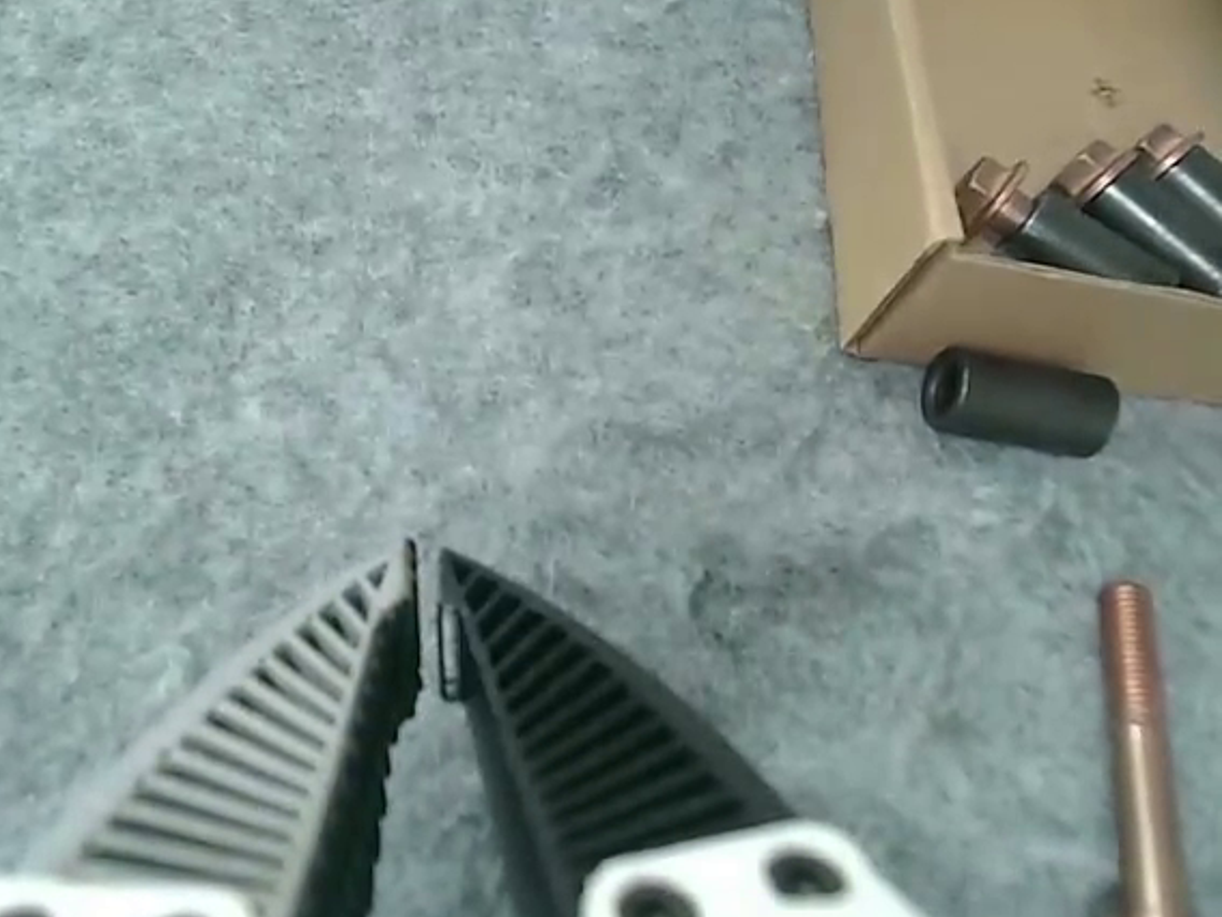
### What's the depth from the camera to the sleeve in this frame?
approx. 19.1 cm

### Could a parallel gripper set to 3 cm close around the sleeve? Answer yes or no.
yes

